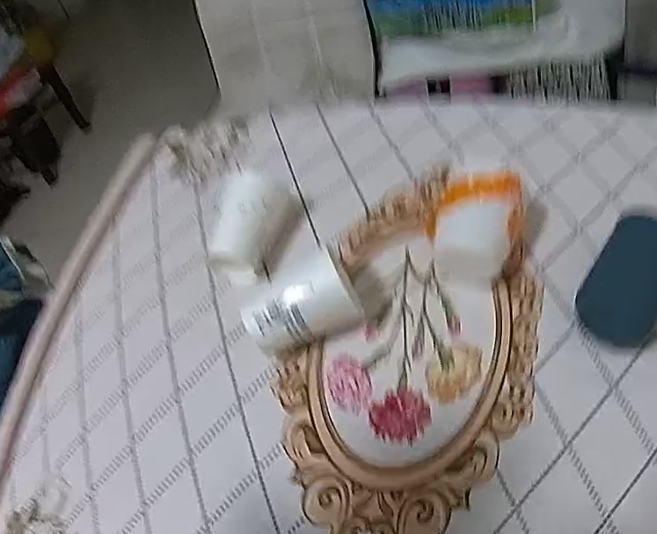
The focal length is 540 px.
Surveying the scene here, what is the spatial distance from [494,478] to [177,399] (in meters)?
0.29

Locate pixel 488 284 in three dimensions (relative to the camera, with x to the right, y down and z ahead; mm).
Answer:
(141, 14, 468)

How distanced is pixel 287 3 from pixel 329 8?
10.2 centimetres

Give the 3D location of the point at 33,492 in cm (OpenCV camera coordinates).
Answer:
(-32.2, 20.5, 47.4)

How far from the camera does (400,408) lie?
1.376 feet

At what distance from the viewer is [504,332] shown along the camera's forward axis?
1.432 feet

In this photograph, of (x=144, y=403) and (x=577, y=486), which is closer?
(x=577, y=486)

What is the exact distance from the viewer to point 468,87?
1.13 meters

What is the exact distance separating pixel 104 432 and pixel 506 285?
40.7 cm

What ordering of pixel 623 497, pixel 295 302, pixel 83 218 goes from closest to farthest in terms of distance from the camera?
pixel 623 497 → pixel 295 302 → pixel 83 218

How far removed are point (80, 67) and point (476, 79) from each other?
295.8 centimetres

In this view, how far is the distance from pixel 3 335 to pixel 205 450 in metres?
0.78

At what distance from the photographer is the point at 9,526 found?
460 mm

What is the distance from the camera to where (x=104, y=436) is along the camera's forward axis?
0.49m

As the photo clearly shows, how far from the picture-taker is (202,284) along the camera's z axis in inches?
22.10

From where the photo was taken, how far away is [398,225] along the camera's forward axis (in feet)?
1.76

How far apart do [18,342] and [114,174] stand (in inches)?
50.57

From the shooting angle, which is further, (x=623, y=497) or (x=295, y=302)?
(x=295, y=302)

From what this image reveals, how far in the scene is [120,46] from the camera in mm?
3102

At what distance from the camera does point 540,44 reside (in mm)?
1034

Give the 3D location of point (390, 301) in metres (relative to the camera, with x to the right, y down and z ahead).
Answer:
(0.055, 0.031, 0.484)

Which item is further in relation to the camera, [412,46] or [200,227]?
[412,46]

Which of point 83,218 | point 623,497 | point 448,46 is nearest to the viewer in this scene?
point 623,497
